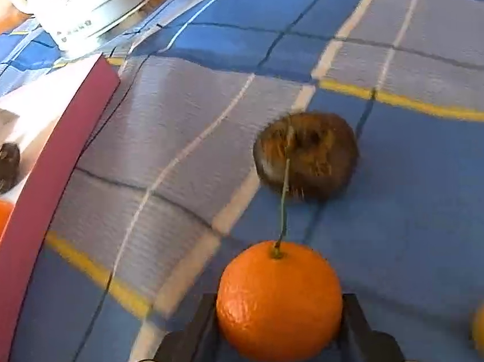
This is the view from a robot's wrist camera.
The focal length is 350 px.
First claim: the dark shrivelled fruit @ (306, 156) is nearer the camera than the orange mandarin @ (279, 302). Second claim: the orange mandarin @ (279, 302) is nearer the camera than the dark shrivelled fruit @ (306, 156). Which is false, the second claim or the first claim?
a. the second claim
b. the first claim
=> b. the first claim
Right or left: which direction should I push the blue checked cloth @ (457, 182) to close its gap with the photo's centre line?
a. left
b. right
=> a. left
